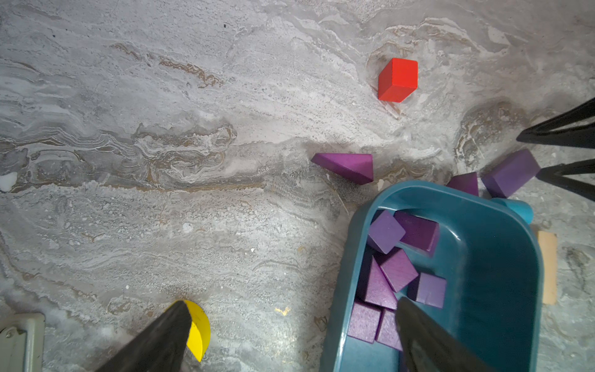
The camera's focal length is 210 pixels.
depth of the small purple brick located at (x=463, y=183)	0.223 meters.
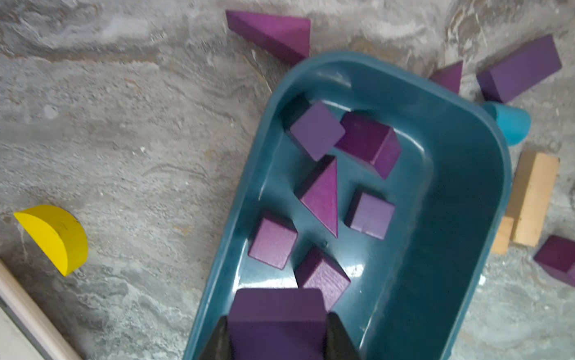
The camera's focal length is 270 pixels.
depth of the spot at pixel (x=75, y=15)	0.192 meters.
